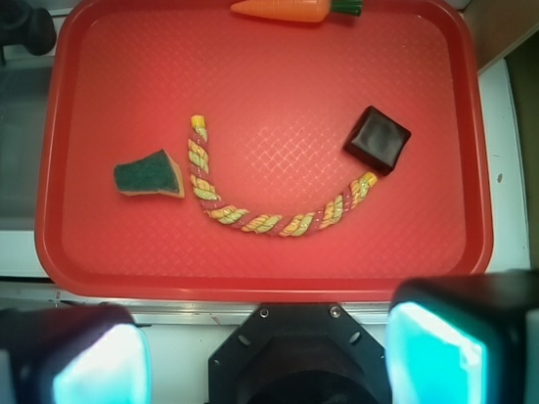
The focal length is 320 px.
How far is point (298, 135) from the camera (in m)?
0.299
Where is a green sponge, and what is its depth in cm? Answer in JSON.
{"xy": [148, 173], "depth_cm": 26.4}
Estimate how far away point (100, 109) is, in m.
0.297
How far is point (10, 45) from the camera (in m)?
0.284
